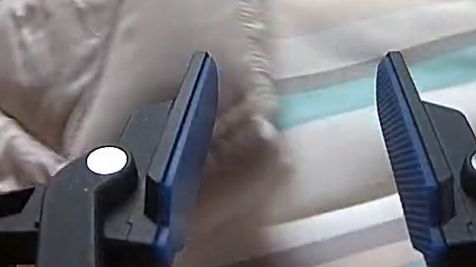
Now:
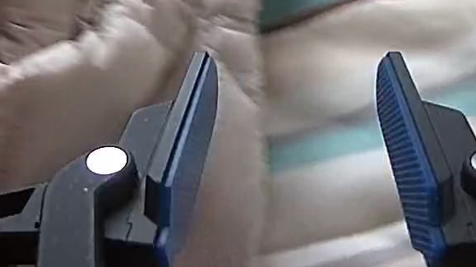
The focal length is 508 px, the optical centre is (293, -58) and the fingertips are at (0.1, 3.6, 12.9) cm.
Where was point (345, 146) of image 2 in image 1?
[360, 100]
